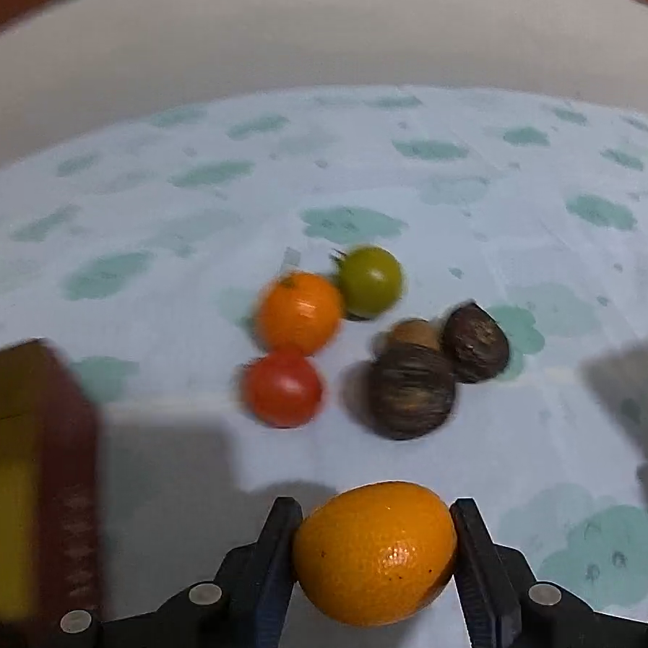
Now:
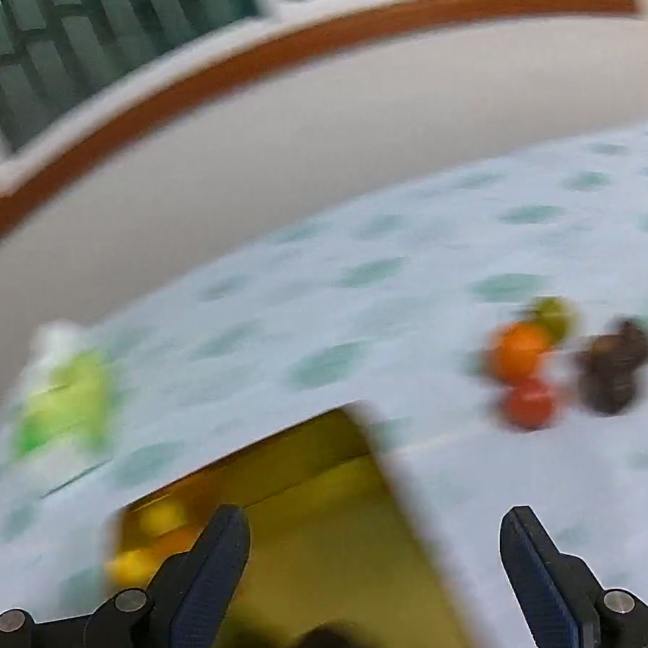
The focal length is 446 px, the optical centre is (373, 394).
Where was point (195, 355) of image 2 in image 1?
[12, 236]
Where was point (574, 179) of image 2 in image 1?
[509, 130]
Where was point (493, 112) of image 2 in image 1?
[459, 46]
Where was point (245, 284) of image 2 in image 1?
[96, 164]
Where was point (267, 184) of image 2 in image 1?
[184, 63]
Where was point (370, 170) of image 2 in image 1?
[299, 71]
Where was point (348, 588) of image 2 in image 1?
[16, 560]
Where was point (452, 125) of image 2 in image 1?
[407, 46]
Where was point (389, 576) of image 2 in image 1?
hidden
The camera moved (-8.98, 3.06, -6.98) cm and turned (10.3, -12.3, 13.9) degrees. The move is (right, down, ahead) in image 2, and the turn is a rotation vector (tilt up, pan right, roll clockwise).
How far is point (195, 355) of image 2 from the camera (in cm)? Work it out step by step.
Same point in image 1: (12, 236)
Lens distortion: too large to triangulate
Depth by eye ≈ 42.9 cm
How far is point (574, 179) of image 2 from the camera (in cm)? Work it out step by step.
Same point in image 1: (509, 130)
Lens distortion: too large to triangulate
Depth by eye ≈ 47.4 cm
